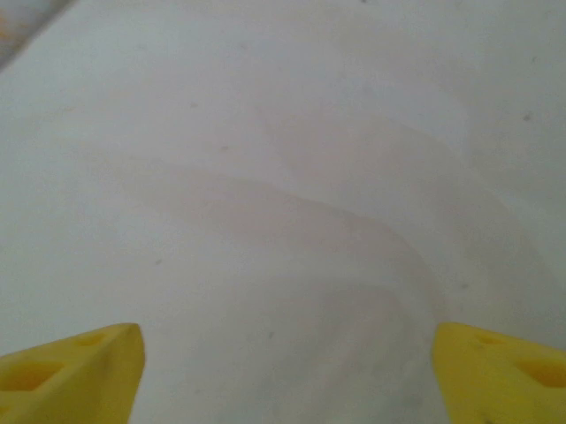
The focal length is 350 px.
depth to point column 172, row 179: 6.6 in.
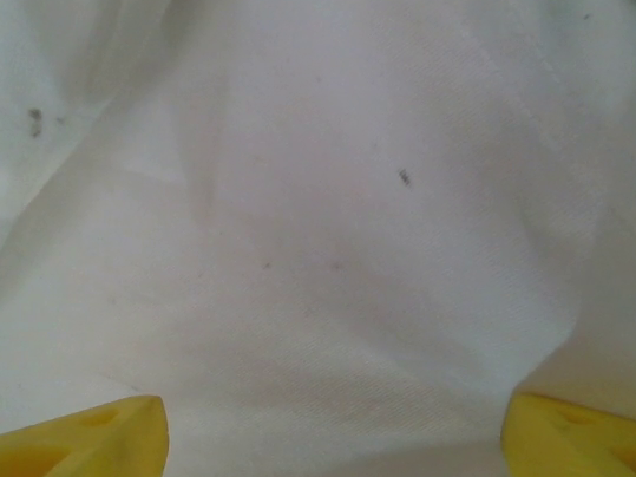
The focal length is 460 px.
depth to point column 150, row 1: 4.1 in.
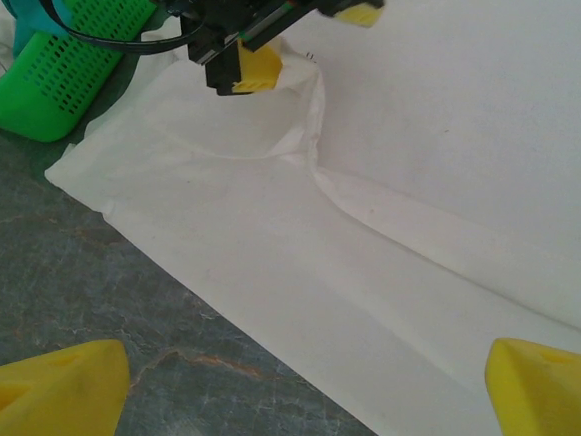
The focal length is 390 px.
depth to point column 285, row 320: 10.6 in.
